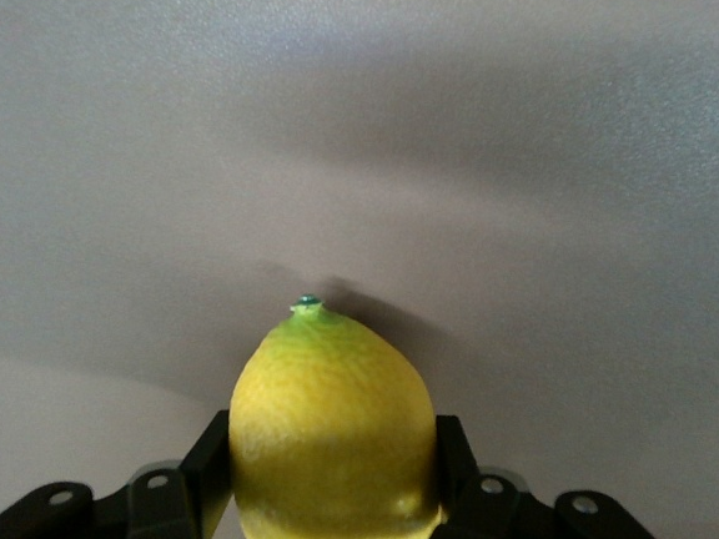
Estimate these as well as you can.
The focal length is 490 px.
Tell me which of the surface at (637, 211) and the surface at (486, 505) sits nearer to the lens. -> the surface at (486, 505)
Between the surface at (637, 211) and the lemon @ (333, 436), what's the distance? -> 10.7 centimetres
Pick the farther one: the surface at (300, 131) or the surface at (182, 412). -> the surface at (182, 412)
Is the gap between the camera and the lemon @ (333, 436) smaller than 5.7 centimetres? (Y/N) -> N
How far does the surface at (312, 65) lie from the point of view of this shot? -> 13.2 centimetres
